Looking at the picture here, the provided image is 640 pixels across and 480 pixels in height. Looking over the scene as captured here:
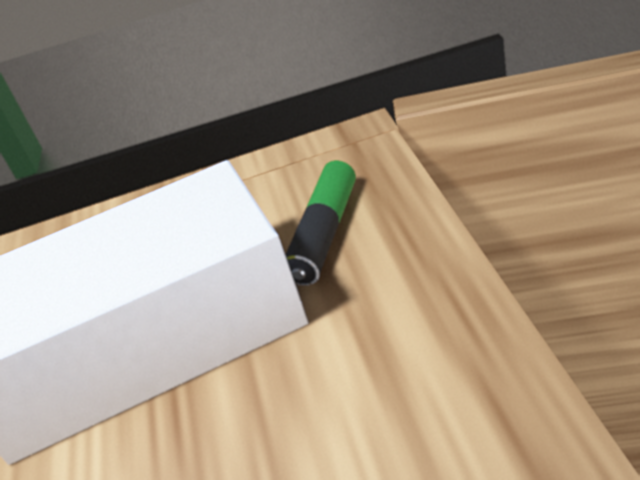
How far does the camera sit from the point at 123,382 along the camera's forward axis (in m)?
0.175

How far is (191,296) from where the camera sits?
16.9cm

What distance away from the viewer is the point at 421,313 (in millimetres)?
182

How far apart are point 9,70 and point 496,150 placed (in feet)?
15.289

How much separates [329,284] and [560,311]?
15.3 cm

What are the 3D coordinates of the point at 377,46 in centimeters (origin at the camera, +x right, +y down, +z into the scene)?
(27.2, -91.5, 351.8)

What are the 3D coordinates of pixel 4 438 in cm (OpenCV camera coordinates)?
(-7.2, 4.5, 17.0)

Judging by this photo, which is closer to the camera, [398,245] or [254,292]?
[254,292]

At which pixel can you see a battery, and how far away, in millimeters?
[319, 222], 203 millimeters

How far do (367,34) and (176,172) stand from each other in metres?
2.650

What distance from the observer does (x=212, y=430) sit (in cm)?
16.9

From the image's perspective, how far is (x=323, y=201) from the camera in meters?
0.210

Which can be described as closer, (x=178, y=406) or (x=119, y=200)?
(x=178, y=406)

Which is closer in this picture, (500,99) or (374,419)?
(374,419)

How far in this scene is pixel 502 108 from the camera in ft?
0.829

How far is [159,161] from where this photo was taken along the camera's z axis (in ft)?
3.869

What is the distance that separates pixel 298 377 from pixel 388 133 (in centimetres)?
10.4

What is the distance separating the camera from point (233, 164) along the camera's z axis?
10.06 inches
